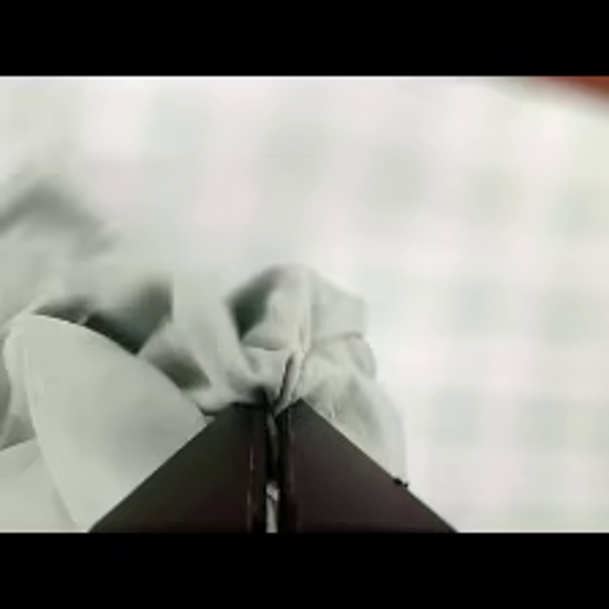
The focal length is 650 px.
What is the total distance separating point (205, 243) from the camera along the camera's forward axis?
418 mm

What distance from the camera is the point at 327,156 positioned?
448mm

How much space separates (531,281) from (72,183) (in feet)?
1.088

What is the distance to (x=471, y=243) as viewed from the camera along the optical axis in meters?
0.472

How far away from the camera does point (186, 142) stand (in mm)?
421

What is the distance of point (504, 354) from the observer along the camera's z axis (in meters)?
0.485

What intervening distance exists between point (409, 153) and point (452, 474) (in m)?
0.234

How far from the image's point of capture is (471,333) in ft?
1.564

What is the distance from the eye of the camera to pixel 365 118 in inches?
18.02

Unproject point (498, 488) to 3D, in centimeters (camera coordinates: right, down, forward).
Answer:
(16.0, 12.9, 48.5)

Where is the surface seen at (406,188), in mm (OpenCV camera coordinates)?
(86, -88, 456)

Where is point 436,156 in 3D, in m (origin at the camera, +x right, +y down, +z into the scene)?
(0.110, -0.114, 0.470)

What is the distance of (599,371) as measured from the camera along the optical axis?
51.0 centimetres

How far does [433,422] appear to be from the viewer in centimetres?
47.0

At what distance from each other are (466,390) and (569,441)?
0.100m

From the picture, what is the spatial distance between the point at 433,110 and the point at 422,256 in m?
0.109

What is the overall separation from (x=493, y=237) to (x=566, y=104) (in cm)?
12.8

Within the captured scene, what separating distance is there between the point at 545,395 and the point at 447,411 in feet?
0.275
